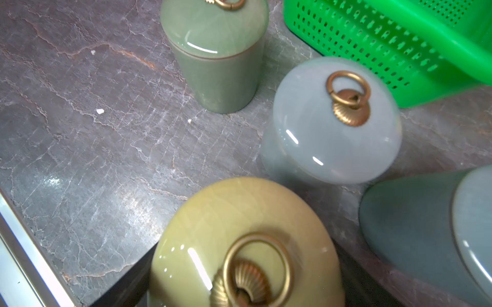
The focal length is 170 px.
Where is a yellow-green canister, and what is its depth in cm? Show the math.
Pixel: (239, 226)
Opposite edges: (159, 242), (332, 242)
Size in the image = 332 - 159 = 173 px
Actual size: about 7.3 cm
Depth = focal length * actual size / size in the image = 170 * 7.3 / 173 = 7.2 cm
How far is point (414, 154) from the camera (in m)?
0.193
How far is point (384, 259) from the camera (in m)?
0.155
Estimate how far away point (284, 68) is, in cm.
21.9
